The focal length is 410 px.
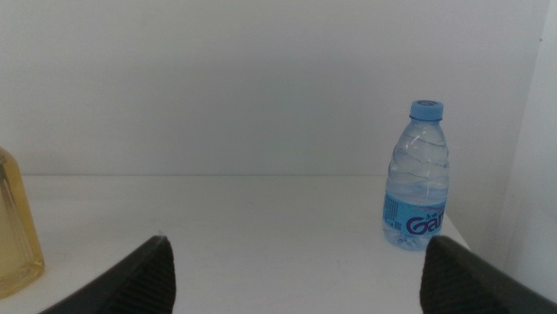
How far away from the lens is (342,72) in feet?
1.955

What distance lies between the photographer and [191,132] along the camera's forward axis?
637 mm

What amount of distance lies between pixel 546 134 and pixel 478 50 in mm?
146

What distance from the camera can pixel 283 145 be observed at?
0.642 metres

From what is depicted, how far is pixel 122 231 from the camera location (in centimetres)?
49.6

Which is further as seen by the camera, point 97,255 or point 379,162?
point 379,162

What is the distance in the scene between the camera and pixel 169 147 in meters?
0.648

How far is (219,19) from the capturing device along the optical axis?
0.570 meters

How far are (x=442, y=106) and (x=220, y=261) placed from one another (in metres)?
0.285

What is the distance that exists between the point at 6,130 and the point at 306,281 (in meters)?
0.541

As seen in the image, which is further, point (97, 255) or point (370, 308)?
point (97, 255)

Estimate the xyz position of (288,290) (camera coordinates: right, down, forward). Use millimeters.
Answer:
(10, 130, 398)

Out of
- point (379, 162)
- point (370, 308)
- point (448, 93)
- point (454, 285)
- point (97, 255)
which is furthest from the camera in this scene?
point (379, 162)

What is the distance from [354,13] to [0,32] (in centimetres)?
50.4

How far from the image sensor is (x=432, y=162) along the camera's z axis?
17.05 inches

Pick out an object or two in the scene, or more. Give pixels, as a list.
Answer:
- water bottle (415, 177)

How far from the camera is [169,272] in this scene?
0.112 m

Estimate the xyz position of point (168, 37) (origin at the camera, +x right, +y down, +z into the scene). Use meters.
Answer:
(-0.157, -0.170, 0.582)
